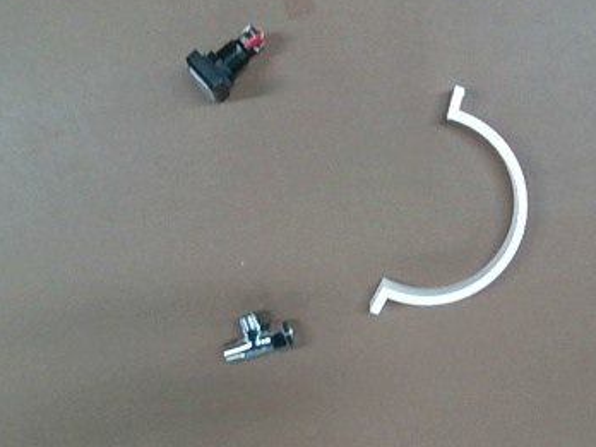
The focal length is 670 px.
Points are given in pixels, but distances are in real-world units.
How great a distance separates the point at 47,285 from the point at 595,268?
473 mm

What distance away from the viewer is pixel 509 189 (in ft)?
1.747

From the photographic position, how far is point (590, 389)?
1.774 ft

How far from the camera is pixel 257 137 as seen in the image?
0.561 metres

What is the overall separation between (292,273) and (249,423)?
143mm

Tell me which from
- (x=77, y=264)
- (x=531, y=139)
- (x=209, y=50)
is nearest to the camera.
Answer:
(x=531, y=139)

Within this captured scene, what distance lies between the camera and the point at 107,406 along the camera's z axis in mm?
611

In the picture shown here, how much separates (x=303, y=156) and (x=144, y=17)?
0.175 metres

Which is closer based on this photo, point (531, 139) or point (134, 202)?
point (531, 139)

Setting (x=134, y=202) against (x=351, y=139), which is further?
(x=134, y=202)

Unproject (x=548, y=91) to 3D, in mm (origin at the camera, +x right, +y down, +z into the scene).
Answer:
(202, -106, 519)

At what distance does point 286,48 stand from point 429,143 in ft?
0.458

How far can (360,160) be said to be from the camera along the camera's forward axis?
550 mm

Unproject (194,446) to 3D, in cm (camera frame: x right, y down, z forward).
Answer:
(-9.2, 20.0, 60.3)

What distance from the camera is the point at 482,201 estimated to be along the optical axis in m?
0.537

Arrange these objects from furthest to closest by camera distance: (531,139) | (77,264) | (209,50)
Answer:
(77,264), (209,50), (531,139)

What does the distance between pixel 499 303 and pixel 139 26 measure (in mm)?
379

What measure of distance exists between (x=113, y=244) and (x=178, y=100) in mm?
137

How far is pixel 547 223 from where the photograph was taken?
531 mm

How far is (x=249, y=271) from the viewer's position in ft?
1.888

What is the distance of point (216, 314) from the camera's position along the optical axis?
585mm

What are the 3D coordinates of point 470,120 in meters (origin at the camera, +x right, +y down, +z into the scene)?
(0.136, -0.081, 0.516)

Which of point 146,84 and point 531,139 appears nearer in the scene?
point 531,139
